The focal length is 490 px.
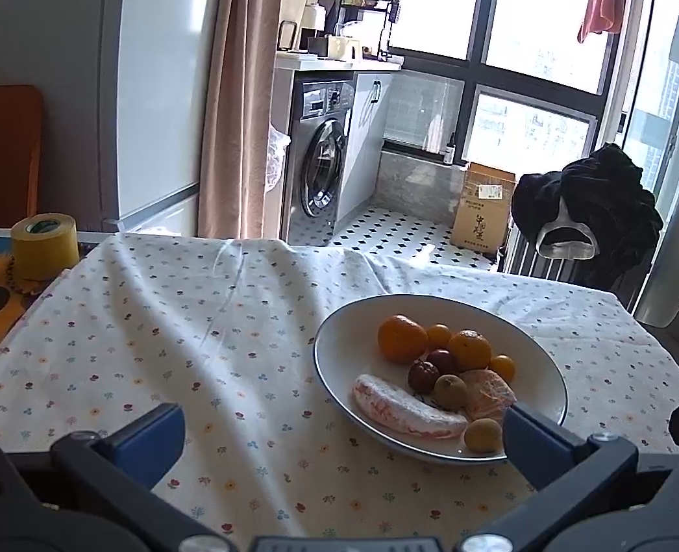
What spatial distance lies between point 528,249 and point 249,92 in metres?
0.91

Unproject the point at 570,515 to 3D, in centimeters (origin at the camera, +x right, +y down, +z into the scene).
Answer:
(3.7, 3.8, 6.4)

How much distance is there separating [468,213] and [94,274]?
2.34 metres

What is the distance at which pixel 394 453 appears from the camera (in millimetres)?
327

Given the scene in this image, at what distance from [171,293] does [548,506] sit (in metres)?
0.46

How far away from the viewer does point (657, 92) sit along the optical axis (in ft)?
5.64

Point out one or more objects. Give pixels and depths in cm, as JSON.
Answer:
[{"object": "white plate", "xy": [352, 327], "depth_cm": 41.5}, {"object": "yellow tape roll", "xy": [45, 246], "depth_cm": 45.0}]

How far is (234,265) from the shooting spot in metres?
0.55

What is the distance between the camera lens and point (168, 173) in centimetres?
112.9

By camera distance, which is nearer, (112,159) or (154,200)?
(112,159)

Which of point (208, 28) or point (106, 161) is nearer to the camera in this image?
point (106, 161)

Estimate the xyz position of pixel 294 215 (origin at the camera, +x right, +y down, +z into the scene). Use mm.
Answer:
(-183, -244, 1948)

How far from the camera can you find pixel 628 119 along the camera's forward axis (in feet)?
6.28

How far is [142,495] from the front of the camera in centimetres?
6.9

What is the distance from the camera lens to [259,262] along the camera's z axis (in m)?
0.56

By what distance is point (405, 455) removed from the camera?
0.33m

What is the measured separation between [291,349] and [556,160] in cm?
275.1

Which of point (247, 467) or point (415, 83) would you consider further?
point (415, 83)
